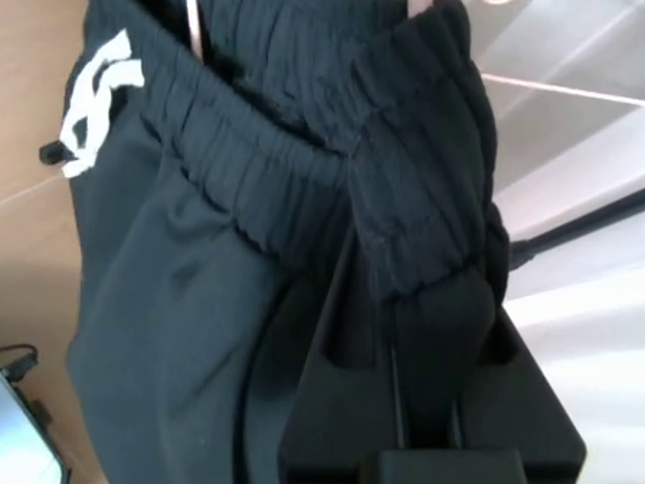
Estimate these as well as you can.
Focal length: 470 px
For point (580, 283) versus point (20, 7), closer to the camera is point (580, 283).
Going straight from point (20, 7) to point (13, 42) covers 12cm.
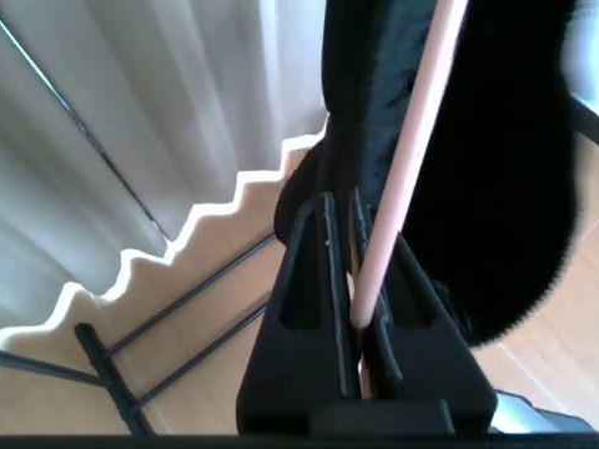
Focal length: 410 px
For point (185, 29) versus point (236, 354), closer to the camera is point (185, 29).
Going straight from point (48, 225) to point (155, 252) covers 34cm.
